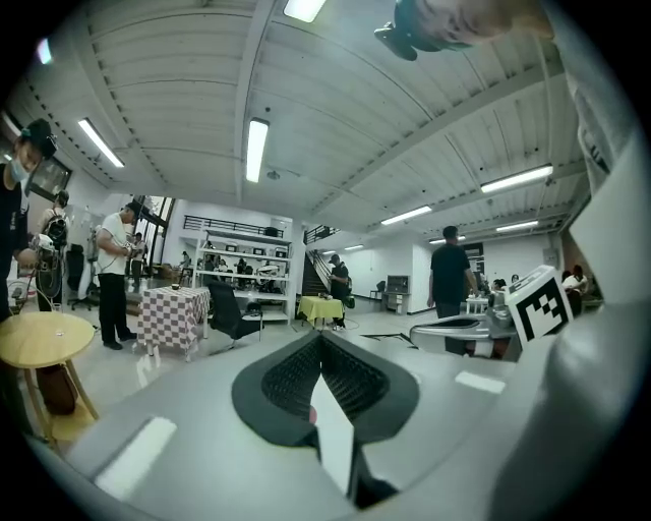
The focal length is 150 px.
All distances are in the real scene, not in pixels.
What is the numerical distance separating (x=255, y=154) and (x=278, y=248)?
7.207 feet

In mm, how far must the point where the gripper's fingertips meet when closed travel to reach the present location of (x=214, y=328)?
2021

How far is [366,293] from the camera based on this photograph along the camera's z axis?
20.153 ft

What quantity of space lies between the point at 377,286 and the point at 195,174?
6345 millimetres

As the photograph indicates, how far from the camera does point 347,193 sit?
2.912 m

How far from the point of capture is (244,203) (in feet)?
11.713

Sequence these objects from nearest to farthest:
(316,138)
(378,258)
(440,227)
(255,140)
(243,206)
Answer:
(255,140) < (316,138) < (243,206) < (440,227) < (378,258)

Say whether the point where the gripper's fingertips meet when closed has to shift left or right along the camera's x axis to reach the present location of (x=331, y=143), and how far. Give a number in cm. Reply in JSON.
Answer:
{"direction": "right", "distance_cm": 12.4}

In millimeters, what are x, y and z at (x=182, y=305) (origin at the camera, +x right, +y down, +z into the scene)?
(-1479, 502, 1271)

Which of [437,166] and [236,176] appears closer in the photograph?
[437,166]

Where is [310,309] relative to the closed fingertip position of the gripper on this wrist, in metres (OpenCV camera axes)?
(-0.219, 0.925, 2.744)

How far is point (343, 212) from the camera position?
412.9 cm

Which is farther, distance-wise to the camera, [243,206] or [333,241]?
[333,241]

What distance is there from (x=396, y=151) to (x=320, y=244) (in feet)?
17.531

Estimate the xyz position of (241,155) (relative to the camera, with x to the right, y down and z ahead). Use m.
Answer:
(-1.151, -1.492, 1.825)

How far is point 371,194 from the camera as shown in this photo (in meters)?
3.132

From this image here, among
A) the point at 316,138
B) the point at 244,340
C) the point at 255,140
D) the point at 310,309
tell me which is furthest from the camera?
the point at 310,309

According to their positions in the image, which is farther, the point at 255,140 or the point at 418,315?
the point at 418,315

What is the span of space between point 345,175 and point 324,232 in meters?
4.175

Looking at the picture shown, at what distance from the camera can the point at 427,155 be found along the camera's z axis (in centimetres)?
177.8

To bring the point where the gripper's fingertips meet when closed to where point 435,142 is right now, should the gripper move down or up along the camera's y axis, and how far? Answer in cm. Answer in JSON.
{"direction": "up", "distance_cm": 163.4}

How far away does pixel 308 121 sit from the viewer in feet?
4.967

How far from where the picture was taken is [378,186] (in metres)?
2.796

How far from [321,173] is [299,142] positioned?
2.561 feet

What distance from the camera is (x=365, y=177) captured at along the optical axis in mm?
2317

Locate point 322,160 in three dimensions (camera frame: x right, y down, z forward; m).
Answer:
(0.019, -1.584, 2.230)

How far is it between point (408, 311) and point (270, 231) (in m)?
5.105
